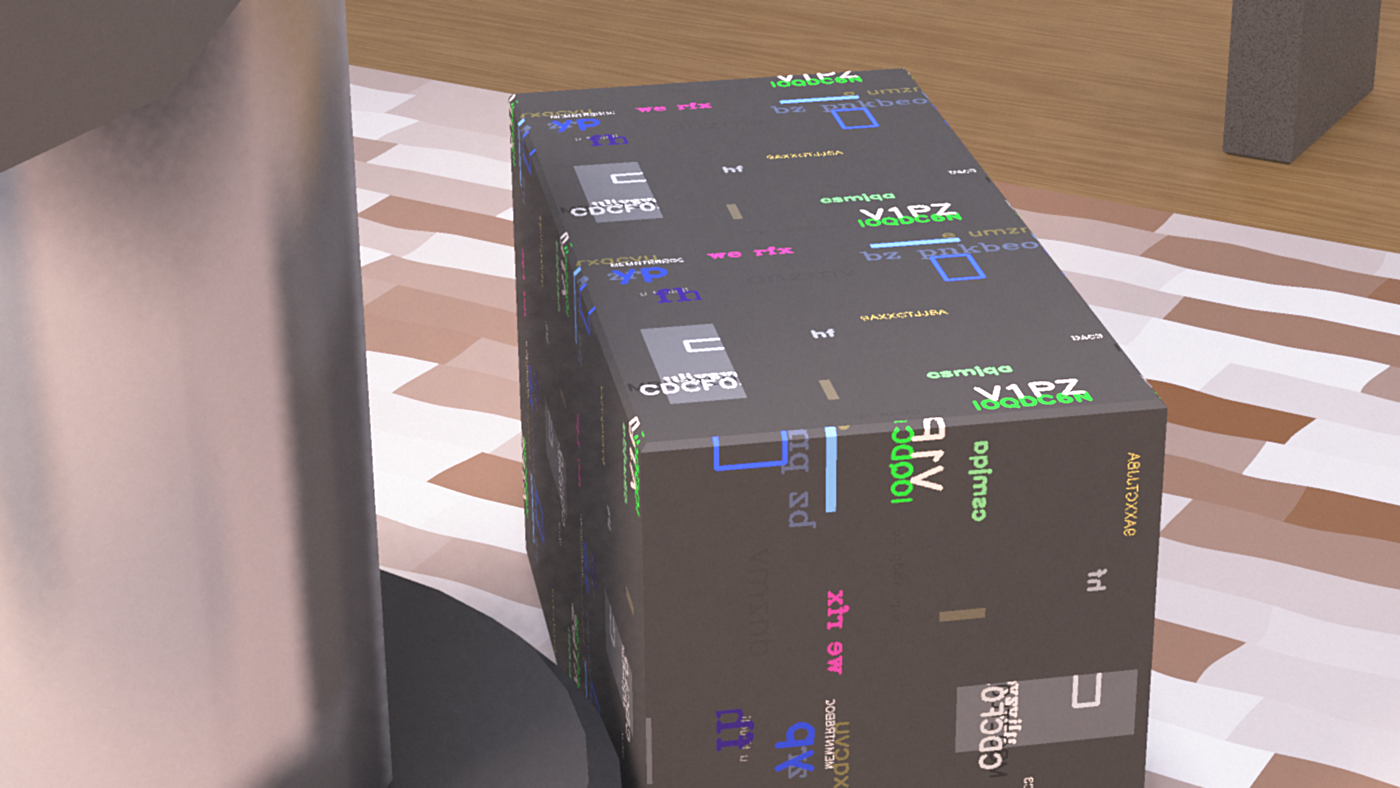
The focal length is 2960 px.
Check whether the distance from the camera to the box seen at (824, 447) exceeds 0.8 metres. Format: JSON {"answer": false}
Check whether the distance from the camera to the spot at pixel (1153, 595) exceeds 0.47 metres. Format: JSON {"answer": false}
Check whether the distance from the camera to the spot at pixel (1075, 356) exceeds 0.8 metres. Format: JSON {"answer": false}
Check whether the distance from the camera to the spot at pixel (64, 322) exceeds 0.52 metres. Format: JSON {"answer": false}
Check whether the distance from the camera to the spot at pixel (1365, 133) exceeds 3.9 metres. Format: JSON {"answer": false}
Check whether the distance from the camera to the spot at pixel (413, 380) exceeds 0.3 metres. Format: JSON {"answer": true}
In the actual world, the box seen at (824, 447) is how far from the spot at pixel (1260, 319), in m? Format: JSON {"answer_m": 0.243}
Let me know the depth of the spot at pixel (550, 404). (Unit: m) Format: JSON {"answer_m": 0.420}
